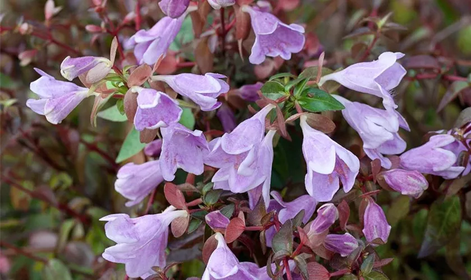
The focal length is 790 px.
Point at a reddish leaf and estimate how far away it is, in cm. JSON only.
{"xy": [130, 105], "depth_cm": 34.8}
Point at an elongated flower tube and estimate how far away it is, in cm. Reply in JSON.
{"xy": [244, 157], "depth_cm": 35.5}
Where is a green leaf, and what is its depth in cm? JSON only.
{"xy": [441, 224], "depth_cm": 43.9}
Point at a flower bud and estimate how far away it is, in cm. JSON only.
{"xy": [406, 182], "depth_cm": 36.9}
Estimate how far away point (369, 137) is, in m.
0.376
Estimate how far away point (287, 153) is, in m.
0.465
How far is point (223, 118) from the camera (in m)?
0.434
